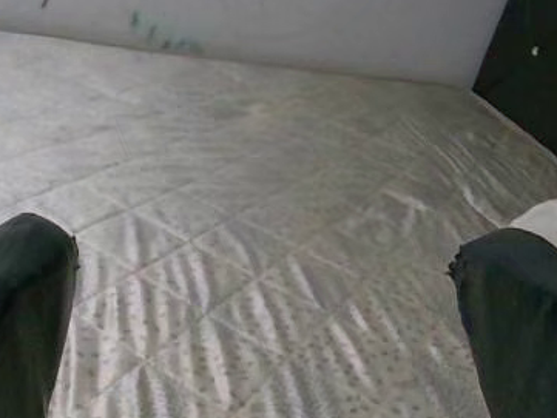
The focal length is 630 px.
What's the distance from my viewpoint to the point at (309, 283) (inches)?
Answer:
Around 31in.
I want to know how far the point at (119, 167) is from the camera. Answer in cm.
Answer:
Somewhere near 90cm.
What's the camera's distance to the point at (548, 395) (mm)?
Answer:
It's roughly 79mm from the lens.
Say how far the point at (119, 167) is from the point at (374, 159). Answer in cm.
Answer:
That's roughly 49cm.
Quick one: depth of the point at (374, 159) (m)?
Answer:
Around 1.17m.
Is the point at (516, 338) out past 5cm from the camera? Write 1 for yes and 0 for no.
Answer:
1
